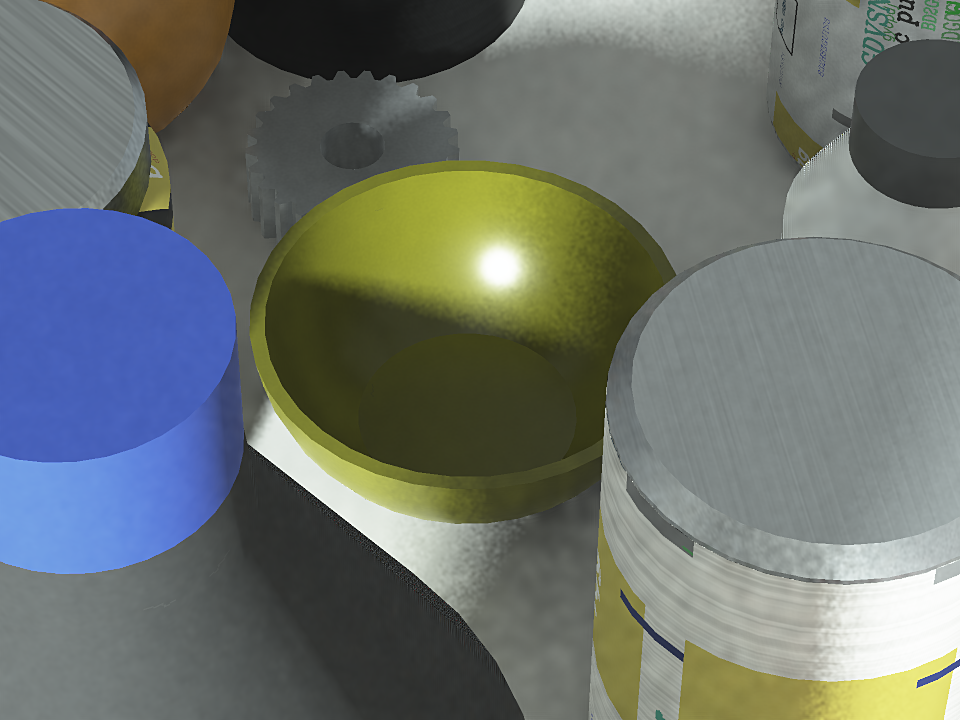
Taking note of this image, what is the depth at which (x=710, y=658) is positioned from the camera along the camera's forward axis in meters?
0.569

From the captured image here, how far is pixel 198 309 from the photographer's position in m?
0.306

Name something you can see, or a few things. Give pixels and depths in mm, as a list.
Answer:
- bowl (453, 335): 711 mm

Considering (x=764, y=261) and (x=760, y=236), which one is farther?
(x=760, y=236)

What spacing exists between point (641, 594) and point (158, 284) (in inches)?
10.81

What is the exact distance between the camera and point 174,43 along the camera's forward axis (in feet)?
2.335

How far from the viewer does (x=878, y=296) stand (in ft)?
1.894

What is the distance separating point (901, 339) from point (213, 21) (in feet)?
0.681

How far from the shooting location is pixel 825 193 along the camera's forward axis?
0.627 metres

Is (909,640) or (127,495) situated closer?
(127,495)

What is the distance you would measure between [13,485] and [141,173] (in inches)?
11.84

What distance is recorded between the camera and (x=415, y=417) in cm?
69.7

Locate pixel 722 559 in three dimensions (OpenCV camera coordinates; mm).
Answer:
(39, 32, 548)

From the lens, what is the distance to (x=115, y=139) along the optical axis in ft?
1.940

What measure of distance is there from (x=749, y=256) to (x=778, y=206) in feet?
0.526

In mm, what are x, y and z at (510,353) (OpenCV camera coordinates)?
(6, -1, 708)

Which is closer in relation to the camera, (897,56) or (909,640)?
(909,640)

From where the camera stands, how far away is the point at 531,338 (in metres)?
0.709
